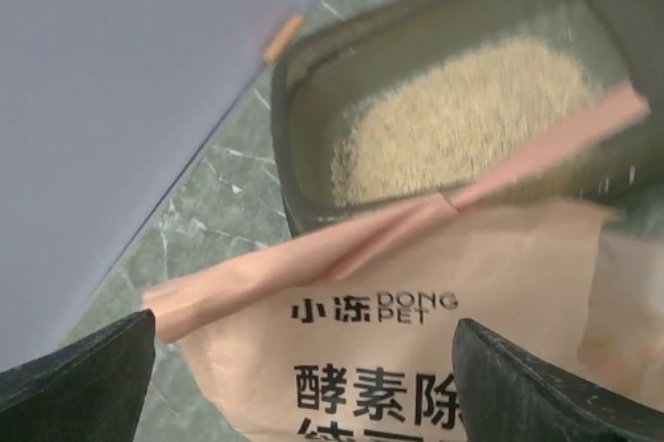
[request] is the litter box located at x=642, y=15 more right than the gripper fingers
Reply YES or NO.
[reply] YES.
[request] How far is the litter box in front of your fingers, counting only the direction they point? Use a full sentence.
[reply] The forward distance from the fingertips along the gripper's axis to the litter box is 300 mm.
